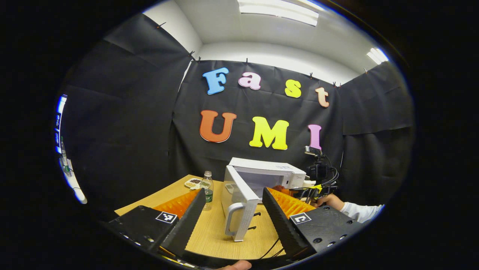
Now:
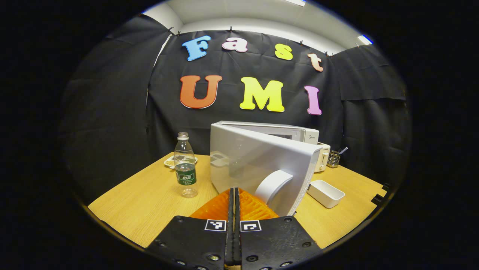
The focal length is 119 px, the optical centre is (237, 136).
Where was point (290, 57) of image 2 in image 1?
[298, 94]
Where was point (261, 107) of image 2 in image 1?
[267, 145]
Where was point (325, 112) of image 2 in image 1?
[324, 148]
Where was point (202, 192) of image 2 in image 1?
[214, 208]
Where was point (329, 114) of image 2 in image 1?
[329, 149]
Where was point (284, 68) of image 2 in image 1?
[291, 106]
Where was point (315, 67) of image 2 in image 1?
[321, 103]
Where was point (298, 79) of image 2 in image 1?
[303, 118]
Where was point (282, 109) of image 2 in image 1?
[285, 147]
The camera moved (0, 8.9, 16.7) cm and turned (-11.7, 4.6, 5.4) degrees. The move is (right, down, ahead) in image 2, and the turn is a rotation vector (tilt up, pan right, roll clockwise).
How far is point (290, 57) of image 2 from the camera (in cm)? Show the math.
Same point in image 1: (298, 94)
Lens distortion: too large to triangulate
Depth by eye ≈ 76.5 cm
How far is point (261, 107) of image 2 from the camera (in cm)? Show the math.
Same point in image 1: (267, 145)
Lens distortion: too large to triangulate
Depth by eye ≈ 81.8 cm
